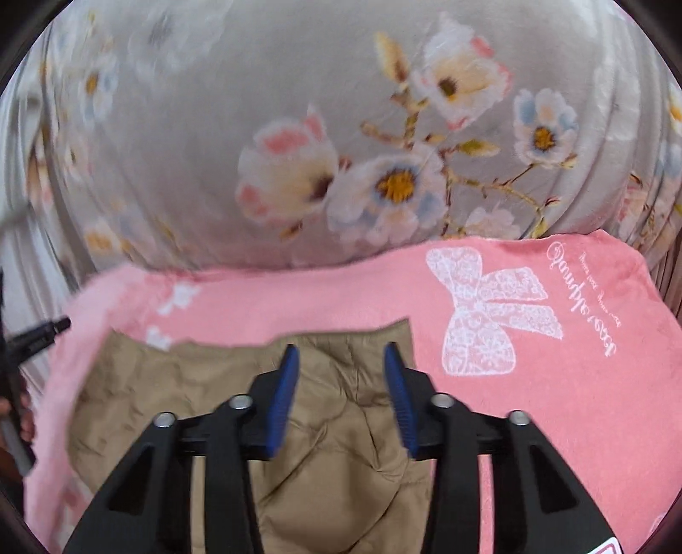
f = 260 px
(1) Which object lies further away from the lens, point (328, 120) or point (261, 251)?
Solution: point (261, 251)
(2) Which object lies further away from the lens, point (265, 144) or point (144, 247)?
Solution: point (144, 247)
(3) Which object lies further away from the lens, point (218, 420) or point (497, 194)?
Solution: point (497, 194)
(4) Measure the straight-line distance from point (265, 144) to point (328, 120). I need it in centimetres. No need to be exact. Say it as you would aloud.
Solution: ten centimetres
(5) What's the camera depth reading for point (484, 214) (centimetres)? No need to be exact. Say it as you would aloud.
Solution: forty-five centimetres
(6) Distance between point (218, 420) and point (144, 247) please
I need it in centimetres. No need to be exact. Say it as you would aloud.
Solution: sixty-six centimetres
